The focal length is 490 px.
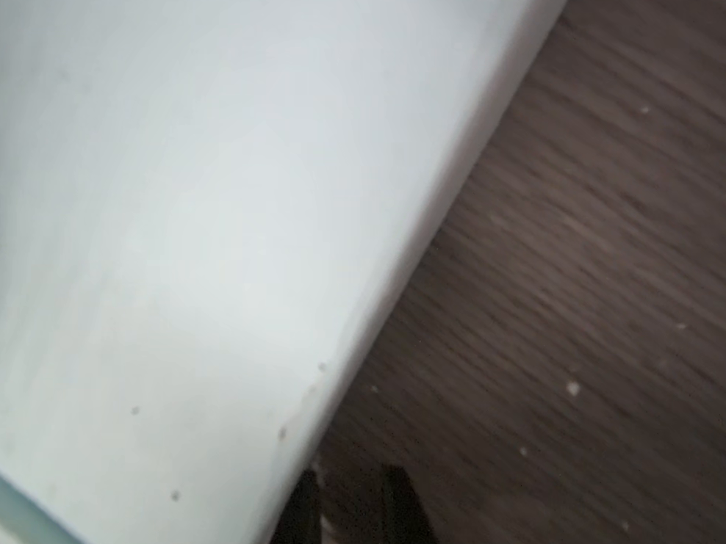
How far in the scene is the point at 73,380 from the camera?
0.222ft

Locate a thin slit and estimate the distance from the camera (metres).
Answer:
[26,516], 0.071 metres

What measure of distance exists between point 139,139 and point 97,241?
0.046 feet

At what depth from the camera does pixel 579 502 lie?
96mm

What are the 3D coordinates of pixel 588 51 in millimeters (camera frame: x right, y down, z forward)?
(39, -36, 84)

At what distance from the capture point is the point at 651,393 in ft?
0.298

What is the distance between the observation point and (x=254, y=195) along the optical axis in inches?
2.36

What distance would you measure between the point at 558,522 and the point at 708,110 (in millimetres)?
73

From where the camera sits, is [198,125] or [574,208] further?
[574,208]

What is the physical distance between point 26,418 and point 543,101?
0.305ft

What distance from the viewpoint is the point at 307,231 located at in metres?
0.059

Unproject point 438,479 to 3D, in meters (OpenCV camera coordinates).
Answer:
(0.014, 0.037, 0.101)

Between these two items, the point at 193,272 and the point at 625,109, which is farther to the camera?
the point at 625,109

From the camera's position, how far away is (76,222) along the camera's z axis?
6.5 cm

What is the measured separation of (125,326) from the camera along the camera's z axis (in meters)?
0.065

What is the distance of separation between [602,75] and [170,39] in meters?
0.071

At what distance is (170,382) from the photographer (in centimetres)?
6.5
